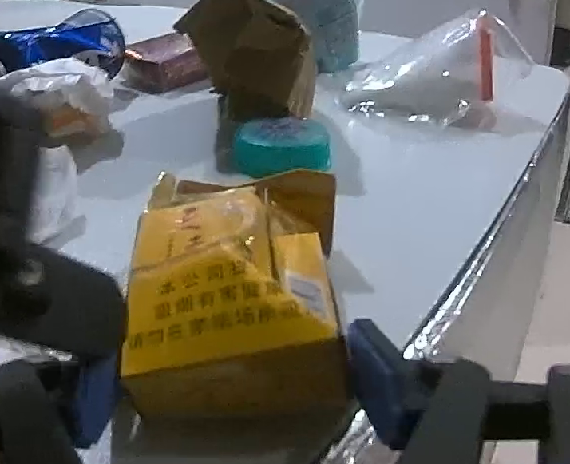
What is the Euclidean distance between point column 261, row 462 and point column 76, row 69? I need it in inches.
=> Roughly 10.0 inches in a straight line.
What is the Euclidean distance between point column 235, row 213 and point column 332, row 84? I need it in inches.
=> Roughly 11.6 inches in a straight line.
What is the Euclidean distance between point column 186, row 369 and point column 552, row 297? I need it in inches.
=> Roughly 59.7 inches in a straight line.
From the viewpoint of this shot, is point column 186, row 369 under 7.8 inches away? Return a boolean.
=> true
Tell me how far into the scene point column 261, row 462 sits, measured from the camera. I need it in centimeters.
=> Depth: 14.2 centimeters.
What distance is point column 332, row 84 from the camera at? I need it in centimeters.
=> Its depth is about 43.0 centimeters.
